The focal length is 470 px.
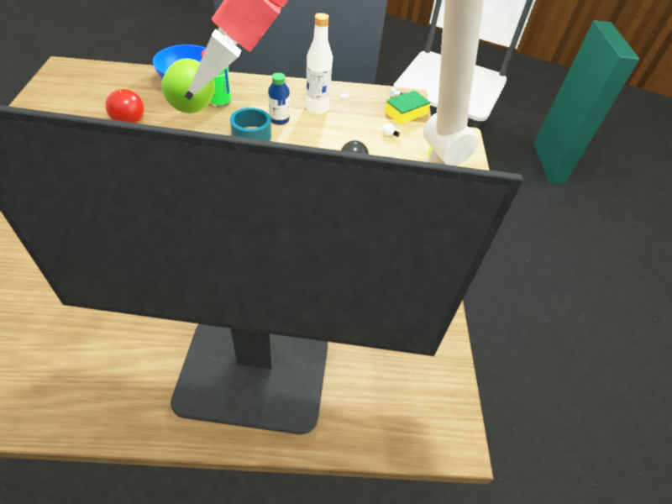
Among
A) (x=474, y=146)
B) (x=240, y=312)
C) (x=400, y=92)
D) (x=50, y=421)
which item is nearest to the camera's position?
(x=240, y=312)

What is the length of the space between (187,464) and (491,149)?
7.886 ft

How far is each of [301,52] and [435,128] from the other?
162.8 cm

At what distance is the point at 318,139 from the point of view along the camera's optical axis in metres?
1.132

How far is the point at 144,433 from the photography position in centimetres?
66.7

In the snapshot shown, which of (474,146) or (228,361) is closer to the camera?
(228,361)

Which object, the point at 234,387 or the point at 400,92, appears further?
the point at 400,92

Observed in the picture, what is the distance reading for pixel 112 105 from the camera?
1.054m

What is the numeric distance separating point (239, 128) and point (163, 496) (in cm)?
109.9

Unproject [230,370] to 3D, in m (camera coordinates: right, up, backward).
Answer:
(-0.164, -0.183, -0.728)

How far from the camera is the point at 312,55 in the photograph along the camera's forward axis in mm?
1093

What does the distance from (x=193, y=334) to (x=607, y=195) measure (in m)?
2.384

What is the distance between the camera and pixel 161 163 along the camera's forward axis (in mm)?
419

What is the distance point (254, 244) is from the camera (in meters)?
0.489

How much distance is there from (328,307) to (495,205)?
0.788ft

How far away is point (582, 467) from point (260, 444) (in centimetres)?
133.5

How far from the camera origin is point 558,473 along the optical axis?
1520 millimetres

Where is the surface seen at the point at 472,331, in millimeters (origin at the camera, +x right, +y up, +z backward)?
(537, -312, -1841)

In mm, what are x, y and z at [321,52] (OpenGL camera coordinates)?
(-34, 462, -1085)

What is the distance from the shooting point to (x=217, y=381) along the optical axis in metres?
0.714

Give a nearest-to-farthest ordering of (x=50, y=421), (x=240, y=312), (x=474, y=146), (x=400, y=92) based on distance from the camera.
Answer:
(x=240, y=312) → (x=50, y=421) → (x=474, y=146) → (x=400, y=92)

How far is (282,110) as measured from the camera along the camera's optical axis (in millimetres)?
1129
